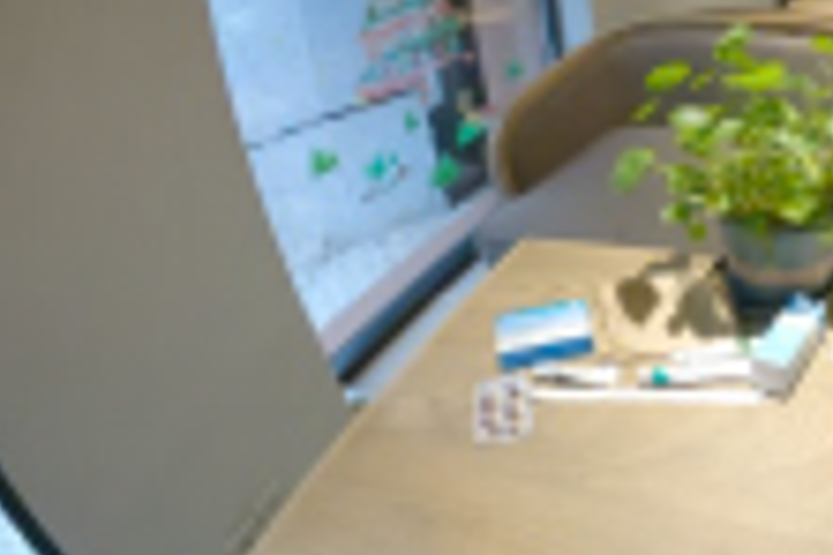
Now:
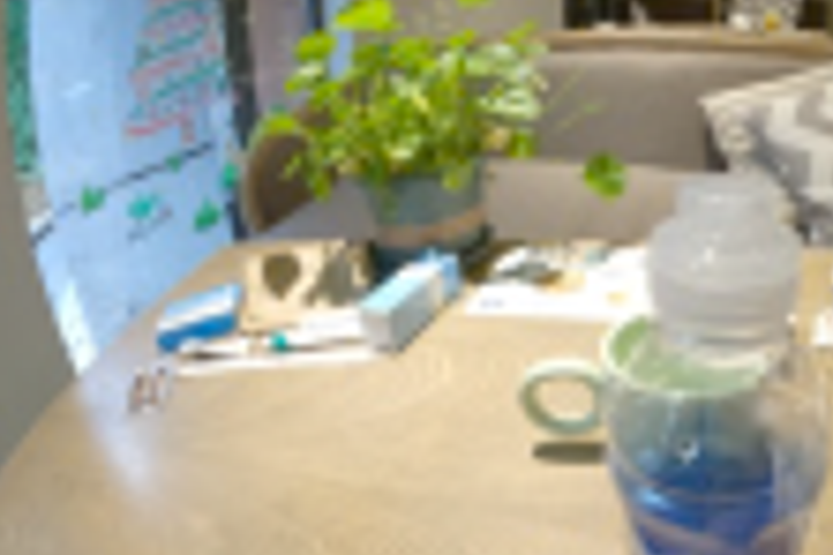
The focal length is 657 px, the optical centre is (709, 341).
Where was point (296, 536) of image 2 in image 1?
out of view
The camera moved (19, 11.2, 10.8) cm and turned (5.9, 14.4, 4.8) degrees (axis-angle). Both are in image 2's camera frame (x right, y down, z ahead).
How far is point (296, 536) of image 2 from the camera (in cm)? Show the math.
Same point in image 1: out of view, so can't triangulate
Depth by eye ≈ 34.4 cm
